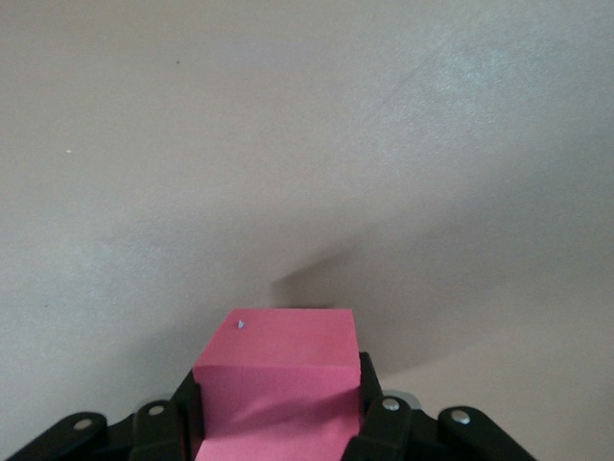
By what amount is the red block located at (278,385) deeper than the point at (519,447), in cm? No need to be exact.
Approximately 4 centimetres
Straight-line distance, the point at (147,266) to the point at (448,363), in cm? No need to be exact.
Approximately 18 centimetres
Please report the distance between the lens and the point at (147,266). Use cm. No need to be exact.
Approximately 21 centimetres
